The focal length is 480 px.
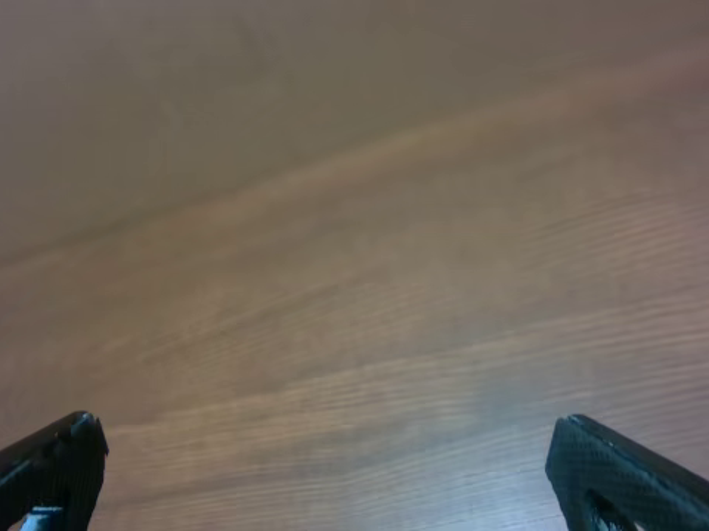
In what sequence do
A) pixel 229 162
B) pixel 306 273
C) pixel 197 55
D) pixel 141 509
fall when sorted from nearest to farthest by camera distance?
pixel 141 509 → pixel 306 273 → pixel 197 55 → pixel 229 162

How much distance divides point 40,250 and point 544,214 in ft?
2.56

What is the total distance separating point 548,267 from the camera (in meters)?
0.45

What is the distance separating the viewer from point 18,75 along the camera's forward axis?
22.72 inches

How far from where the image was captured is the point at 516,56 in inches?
24.60

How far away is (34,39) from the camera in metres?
0.55

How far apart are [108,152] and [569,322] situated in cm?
62.4

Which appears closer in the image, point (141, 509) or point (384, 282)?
point (141, 509)

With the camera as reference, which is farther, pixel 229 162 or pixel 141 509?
pixel 229 162

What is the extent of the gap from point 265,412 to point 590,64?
59.5cm

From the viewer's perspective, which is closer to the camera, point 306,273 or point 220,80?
point 306,273

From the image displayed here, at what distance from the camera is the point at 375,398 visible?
0.41 meters

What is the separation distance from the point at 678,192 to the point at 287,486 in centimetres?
43.9

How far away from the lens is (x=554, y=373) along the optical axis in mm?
378

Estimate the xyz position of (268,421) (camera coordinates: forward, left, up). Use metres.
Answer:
(0.424, 0.078, -0.139)

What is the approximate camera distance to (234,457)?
40.9cm

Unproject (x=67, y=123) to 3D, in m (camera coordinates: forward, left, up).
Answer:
(0.627, 0.392, 0.195)

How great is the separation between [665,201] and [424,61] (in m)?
0.33

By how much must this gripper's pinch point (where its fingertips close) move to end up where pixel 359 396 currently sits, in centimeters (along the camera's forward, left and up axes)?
(31.9, -1.0, -7.8)

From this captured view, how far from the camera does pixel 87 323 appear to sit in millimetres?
603

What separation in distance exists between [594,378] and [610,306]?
0.07 meters

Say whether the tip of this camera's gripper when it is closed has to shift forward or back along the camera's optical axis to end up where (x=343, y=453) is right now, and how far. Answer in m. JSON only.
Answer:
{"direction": "forward", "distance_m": 0.288}

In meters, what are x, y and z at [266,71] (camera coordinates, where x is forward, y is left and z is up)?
(0.606, 0.113, 0.249)

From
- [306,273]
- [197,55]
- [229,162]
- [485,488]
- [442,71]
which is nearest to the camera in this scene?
[485,488]

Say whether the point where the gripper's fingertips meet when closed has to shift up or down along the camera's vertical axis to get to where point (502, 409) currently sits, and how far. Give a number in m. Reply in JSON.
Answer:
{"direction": "down", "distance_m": 0.075}

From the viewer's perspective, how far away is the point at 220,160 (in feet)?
2.26

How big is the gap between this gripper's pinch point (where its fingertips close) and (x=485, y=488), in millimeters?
285
